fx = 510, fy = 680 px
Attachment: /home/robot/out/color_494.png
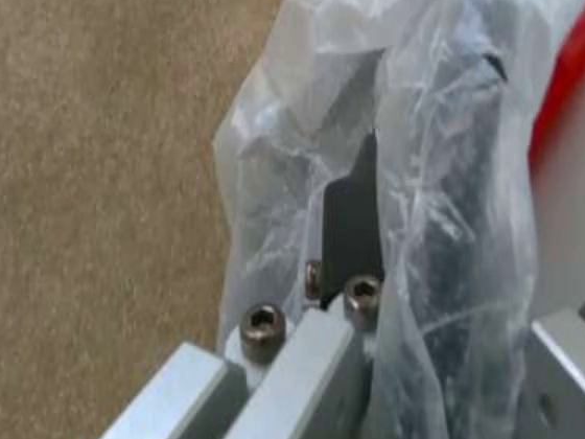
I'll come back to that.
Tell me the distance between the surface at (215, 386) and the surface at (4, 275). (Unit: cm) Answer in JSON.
{"answer_cm": 34.3}

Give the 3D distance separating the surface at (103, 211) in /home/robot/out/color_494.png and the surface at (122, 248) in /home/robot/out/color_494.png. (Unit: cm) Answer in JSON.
{"answer_cm": 2.6}

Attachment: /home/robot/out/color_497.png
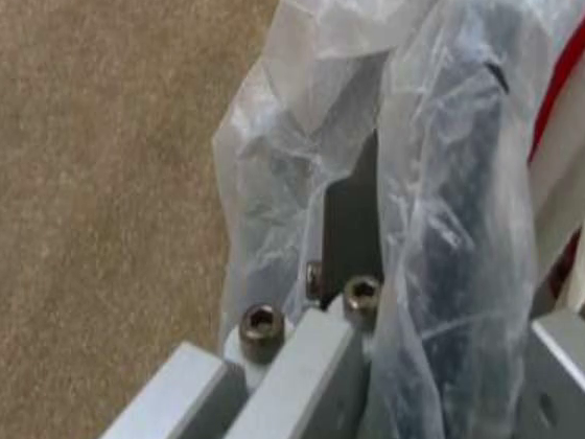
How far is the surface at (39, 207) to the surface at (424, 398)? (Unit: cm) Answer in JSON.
{"answer_cm": 36.8}

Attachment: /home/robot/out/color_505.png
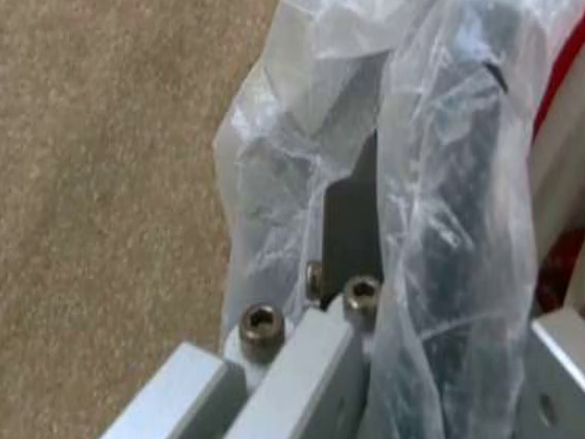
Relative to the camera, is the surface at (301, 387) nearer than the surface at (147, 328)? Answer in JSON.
{"answer": true}

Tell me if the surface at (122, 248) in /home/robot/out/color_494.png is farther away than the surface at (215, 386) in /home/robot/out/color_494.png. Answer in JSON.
{"answer": true}

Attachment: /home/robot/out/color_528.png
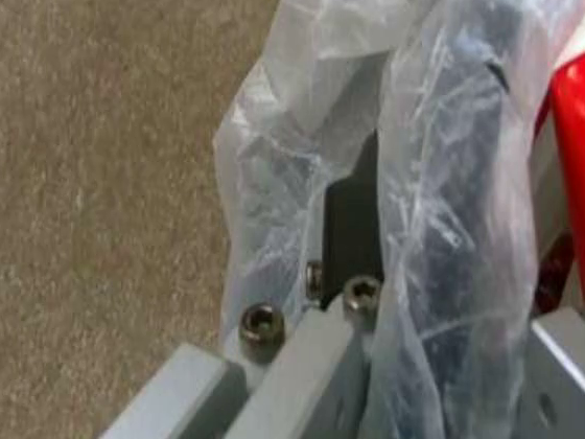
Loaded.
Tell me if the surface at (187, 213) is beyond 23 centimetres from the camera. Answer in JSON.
{"answer": true}

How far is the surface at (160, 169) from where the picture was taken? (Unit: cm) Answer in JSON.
{"answer_cm": 39.0}

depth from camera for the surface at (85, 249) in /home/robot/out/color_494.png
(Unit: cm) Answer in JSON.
{"answer_cm": 38.8}

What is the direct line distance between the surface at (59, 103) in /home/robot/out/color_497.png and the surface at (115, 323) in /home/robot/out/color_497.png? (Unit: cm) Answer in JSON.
{"answer_cm": 14.1}

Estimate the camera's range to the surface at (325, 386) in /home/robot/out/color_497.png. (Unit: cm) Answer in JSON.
{"answer_cm": 7.8}

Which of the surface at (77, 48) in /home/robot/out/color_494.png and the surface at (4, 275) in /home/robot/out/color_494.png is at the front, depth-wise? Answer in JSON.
{"answer": "surface at (4, 275) in /home/robot/out/color_494.png"}

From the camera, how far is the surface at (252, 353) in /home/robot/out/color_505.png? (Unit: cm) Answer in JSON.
{"answer_cm": 9.7}

